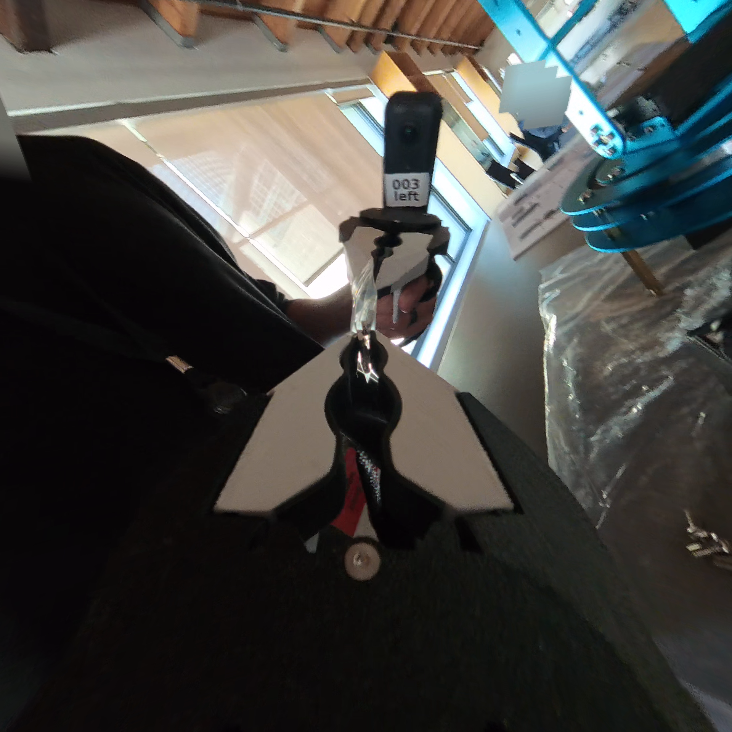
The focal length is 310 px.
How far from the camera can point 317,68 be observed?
3.276 meters

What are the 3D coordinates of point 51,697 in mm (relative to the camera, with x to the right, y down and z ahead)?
(-42, 45, 41)

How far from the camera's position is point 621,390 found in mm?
158

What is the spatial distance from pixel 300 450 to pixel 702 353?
143 mm

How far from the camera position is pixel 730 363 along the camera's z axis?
0.310 ft

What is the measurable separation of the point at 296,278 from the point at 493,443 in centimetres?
213.4

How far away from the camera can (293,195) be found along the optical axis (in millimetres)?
2373

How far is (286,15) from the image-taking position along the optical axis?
91.87 inches

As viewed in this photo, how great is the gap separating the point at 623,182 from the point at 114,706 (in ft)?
0.750

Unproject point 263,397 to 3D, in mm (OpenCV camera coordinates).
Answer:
(-31, 10, 93)

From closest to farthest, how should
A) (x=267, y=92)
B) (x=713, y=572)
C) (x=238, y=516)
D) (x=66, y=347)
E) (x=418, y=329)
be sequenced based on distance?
(x=238, y=516)
(x=713, y=572)
(x=66, y=347)
(x=418, y=329)
(x=267, y=92)

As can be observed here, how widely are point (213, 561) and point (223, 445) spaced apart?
0.028 meters

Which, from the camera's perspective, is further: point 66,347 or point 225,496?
point 66,347

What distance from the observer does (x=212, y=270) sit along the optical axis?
292 mm

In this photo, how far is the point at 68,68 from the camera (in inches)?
62.92

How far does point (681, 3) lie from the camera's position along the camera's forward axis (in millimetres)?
144

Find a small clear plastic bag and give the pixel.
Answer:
[363, 305]

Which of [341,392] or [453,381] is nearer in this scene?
[341,392]
